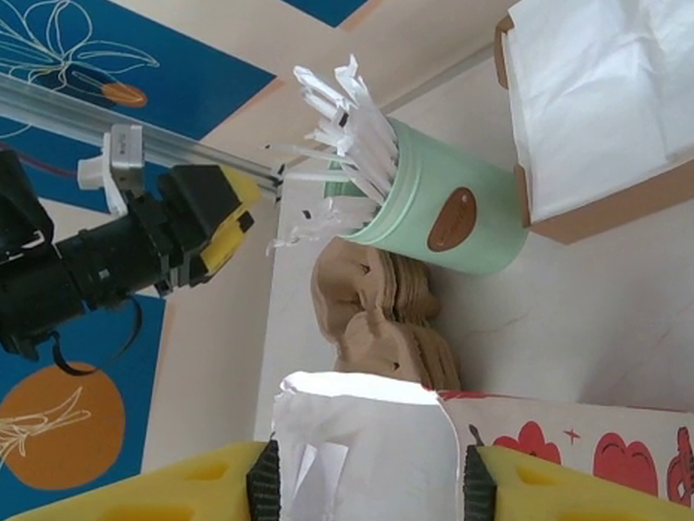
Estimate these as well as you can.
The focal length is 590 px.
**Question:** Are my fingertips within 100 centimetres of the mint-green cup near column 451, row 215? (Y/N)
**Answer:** Y

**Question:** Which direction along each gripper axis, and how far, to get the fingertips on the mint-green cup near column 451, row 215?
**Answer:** 6.5 centimetres right; 10.8 centimetres down; 37.0 centimetres forward

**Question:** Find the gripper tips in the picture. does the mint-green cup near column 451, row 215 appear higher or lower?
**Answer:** higher

